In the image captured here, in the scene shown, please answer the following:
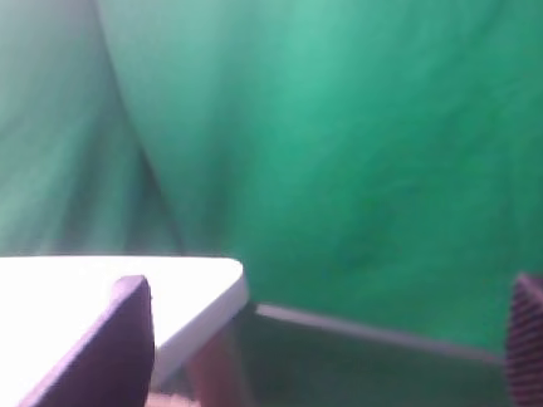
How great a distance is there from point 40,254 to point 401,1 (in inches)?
12.77

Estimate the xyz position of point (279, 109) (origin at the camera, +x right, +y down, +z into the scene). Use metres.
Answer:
(0.006, -0.071, 0.463)

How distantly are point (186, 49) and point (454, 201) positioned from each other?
9.21 inches

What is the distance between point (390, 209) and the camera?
1.471 ft

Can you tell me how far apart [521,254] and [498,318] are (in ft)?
0.18

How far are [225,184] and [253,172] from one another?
0.03 m

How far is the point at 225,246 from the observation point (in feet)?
1.76

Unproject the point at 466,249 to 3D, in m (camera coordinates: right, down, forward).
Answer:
(0.138, 0.033, 0.431)

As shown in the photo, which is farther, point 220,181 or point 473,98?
point 220,181

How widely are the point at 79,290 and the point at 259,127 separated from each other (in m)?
0.21

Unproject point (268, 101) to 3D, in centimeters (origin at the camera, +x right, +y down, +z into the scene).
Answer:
(-0.3, -7.7, 46.4)

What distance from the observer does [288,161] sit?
47.5 cm

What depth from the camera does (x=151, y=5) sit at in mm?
481

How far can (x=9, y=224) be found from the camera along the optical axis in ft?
1.56

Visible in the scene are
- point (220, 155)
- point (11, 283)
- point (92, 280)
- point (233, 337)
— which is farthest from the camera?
point (220, 155)

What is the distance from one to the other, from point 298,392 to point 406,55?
23.3 centimetres

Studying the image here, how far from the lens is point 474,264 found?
1.420 ft

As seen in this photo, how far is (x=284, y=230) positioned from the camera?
1.643 ft

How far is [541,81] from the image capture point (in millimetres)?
368

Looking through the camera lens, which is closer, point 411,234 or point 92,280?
point 92,280

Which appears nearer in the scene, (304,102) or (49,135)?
(304,102)

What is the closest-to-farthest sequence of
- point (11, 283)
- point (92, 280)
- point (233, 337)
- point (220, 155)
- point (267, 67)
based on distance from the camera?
1. point (233, 337)
2. point (92, 280)
3. point (11, 283)
4. point (267, 67)
5. point (220, 155)

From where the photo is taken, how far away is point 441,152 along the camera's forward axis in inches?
16.31
